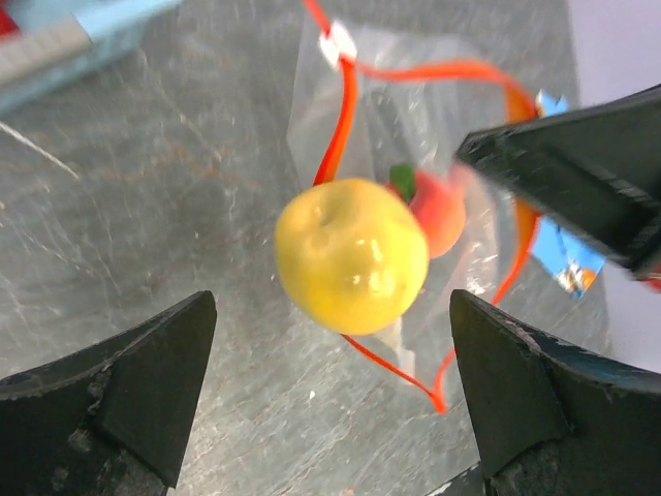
the lemon grasp width (centimeters): 7.3
